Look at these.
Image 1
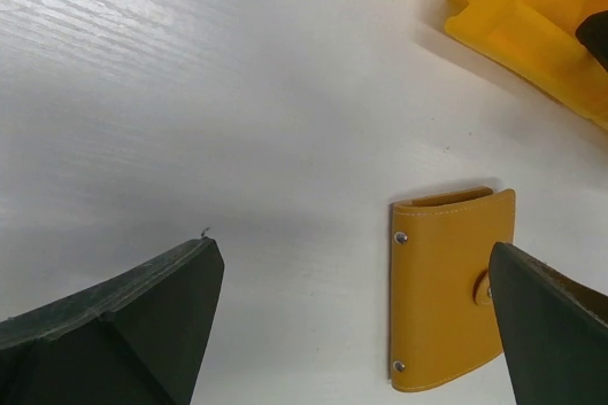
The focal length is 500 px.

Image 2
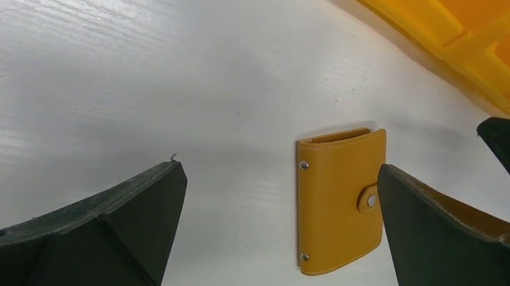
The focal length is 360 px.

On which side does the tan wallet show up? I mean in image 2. right
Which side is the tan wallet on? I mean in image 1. right
